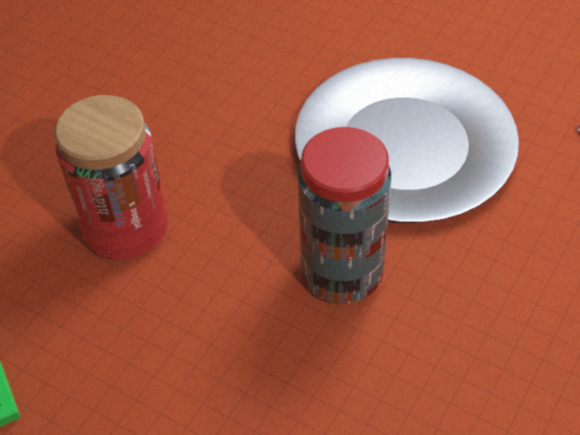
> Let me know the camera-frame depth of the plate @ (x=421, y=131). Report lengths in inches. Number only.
35.8
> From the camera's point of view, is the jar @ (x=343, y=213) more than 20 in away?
Yes.
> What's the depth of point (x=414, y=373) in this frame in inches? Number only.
29.8
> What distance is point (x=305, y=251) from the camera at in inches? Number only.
30.1
